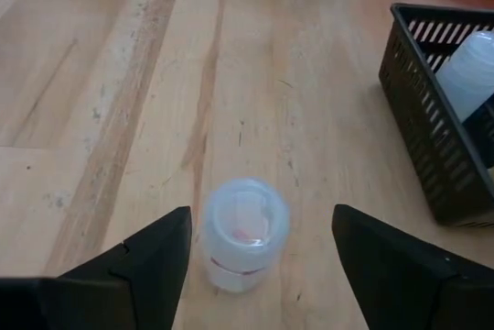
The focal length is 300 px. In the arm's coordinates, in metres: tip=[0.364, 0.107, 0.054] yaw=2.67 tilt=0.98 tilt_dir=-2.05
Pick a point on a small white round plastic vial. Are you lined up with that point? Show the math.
Small white round plastic vial: pixel (246, 225)
Spot straight below the gripper: (261, 219)
Gap right in the picture ≈ -0.005 m
Gap up in the picture ≈ -0.003 m
Picture right, in the arm's axes = (cos(yaw), sin(yaw)) = (cos(2.67), sin(2.67)) = (-0.891, 0.454)
Picture up, in the arm's axes = (-sin(yaw), cos(yaw)) = (-0.454, -0.891)
Move = gap right × picture right + gap up × picture up = -0.005 × (-0.891, 0.454) + (-0.003) × (-0.454, -0.891) = (0.006, 0.000) m
Goal = tip + move = (0.364, 0.107) + (0.006, 0.000) = (0.370, 0.107) m
Length of the move = √(0.006² + 0.000²) = 0.006 m
Lined up (within 0.02 m)? 0.006 < 0.02, so yes
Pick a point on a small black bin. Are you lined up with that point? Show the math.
Small black bin: pixel (454, 149)
Spot straight below the gripper: (261, 219)
Gap right in the picture ≈ 0.102 m
Gap up in the picture ≈ 0.048 m
Picture right, in the arm's axes = (cos(yaw), sin(yaw)) = (cos(2.67), sin(2.67)) = (-0.891, 0.454)
Picture up, in the arm's axes = (-sin(yaw), cos(yaw)) = (-0.454, -0.891)
Move = gap right × picture right + gap up × picture up = 0.102 × (-0.891, 0.454) + 0.048 × (-0.454, -0.891) = (-0.113, 0.004) m
Goal = tip + move = (0.364, 0.107) + (-0.113, 0.004) = (0.251, 0.111) m
Length of the move = √((-0.113)² + 0.004²) = 0.113 m
Lined up (within 0.02 m)? 0.113 ≥ 0.02, so no
